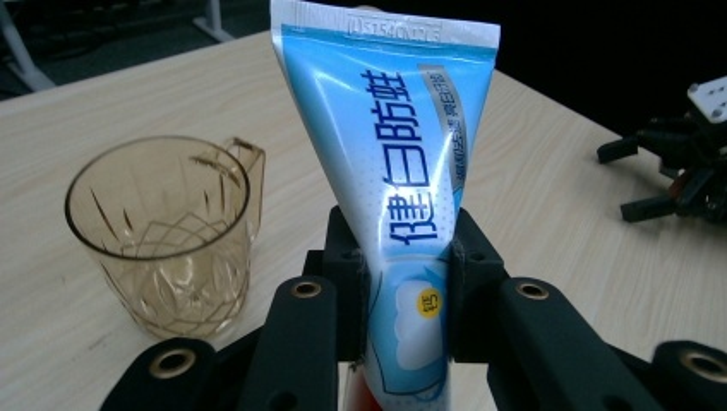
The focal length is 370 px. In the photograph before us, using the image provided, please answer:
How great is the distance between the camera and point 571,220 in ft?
1.230

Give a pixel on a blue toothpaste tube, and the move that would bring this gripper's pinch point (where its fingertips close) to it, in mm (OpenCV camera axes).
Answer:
(403, 172), offset (-1, -15, -29)

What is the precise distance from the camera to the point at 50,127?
31.7 centimetres

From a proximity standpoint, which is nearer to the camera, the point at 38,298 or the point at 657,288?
the point at 38,298

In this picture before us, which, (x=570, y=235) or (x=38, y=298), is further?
(x=570, y=235)

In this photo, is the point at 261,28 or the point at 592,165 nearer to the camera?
the point at 592,165

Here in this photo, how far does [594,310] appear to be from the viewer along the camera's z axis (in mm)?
302

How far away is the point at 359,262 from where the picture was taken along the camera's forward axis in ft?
0.251

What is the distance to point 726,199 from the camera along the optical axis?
0.345 meters

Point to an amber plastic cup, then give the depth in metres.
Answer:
(162,232), 0.234 metres

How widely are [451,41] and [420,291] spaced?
2.44 inches

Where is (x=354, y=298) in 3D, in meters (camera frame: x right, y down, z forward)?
(-0.002, 0.019, 0.078)

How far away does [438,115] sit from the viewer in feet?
0.290

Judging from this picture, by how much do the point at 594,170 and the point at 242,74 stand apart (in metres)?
0.427

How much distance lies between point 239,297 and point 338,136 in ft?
0.565

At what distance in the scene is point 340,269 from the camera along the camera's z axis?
0.251ft

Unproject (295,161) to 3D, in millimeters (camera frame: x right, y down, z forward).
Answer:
(-63, -41, 347)

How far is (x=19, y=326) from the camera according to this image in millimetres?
212

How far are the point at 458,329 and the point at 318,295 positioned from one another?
32 mm
